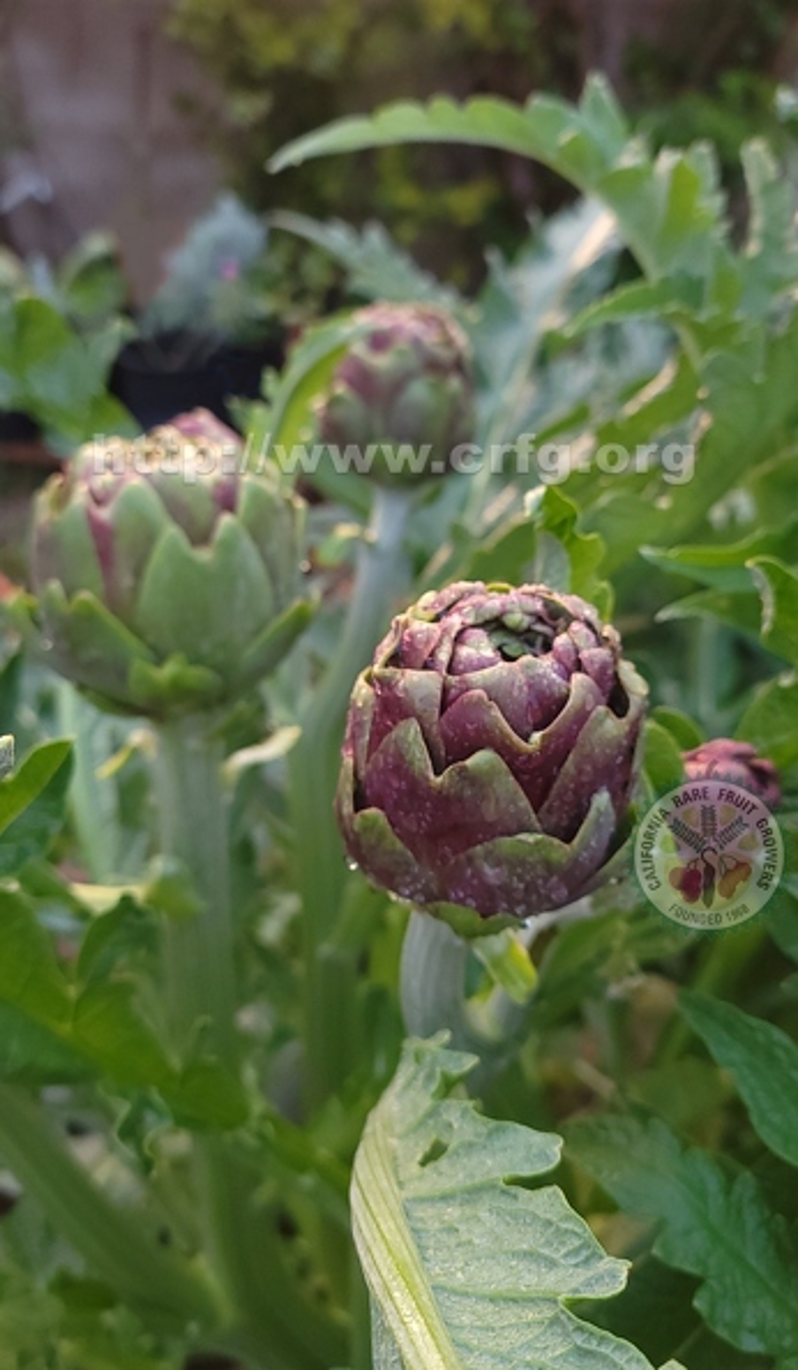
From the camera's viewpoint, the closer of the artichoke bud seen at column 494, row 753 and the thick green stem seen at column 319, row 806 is the artichoke bud.
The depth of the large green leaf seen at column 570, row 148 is 745 millimeters.
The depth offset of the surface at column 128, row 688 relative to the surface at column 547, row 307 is -311 millimeters.
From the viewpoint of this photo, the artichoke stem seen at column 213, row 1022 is 688 millimeters away.
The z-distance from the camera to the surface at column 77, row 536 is 611 millimeters.
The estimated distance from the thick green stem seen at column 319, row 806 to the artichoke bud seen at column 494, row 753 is 238 millimeters.
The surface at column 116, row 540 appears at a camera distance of 608 millimeters.
